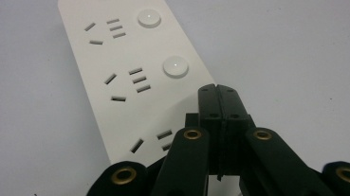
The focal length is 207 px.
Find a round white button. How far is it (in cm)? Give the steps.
Pixel: (175, 66)
Endpoints: (163, 67), (188, 67)
Span in the image = 188 - 163 = 25 px
Real span ~ 1.4 cm
Depth = focal length * real span / span in the image = 207 * 1.4 / 25 = 11.6 cm
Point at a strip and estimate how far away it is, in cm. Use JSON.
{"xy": [128, 76], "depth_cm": 11.6}
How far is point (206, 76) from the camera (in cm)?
12.2
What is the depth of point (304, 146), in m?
0.144
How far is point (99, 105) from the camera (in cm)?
10.8
